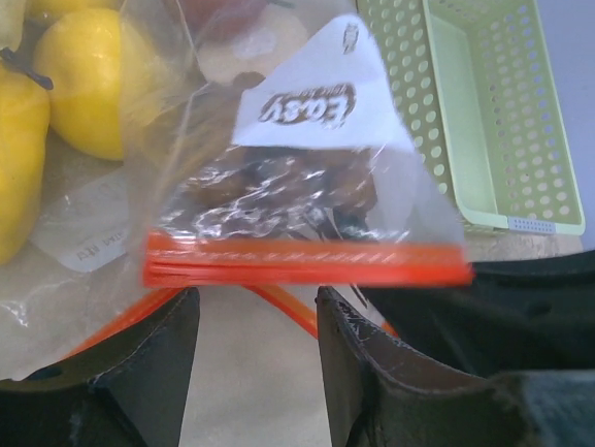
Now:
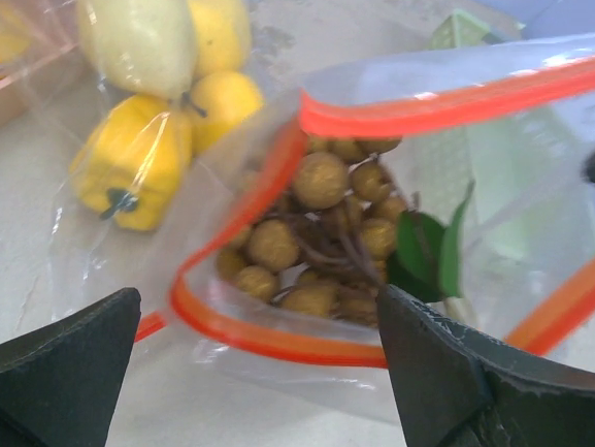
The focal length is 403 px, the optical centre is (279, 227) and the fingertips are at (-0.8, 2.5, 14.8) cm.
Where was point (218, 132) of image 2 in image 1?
[89, 108]
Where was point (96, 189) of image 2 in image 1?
out of view
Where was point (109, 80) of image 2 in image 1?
out of view
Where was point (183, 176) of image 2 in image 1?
[31, 186]
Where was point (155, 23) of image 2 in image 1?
out of view
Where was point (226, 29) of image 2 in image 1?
out of view
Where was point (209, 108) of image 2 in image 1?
[66, 72]
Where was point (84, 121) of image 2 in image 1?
out of view
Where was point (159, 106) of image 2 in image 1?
out of view
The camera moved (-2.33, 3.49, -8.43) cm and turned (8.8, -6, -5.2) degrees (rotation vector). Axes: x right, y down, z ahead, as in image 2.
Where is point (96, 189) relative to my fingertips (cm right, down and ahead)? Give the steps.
Match in image 1: out of view, so can't triangulate
Depth by eye ≈ 25.5 cm
Right of the camera = (x - centre x) * depth / focal length = (96 - 279) * 25.5 / 403 = -11.6 cm
Down from the camera = (y - centre y) * depth / focal length = (189 - 227) * 25.5 / 403 = -2.4 cm
Offset = (right, down, depth) - fingertips = (-11.6, -2.4, 25.5) - (-0.8, 2.5, 14.8) = (-10.8, -4.9, 10.7) cm
Would the fingertips close on that exact spot? no
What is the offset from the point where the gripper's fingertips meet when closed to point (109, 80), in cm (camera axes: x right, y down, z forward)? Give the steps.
Match in image 1: out of view, so can't triangulate
Depth by eye ≈ 25.6 cm
Right of the camera ≈ -10.9 cm
Down from the camera ≈ -9.5 cm
Offset = (right, down, depth) - fingertips = (-10.9, -9.5, 25.6) - (-0.8, 2.5, 14.8) = (-10.1, -12.0, 10.8) cm
Would the fingertips close on that exact spot? no
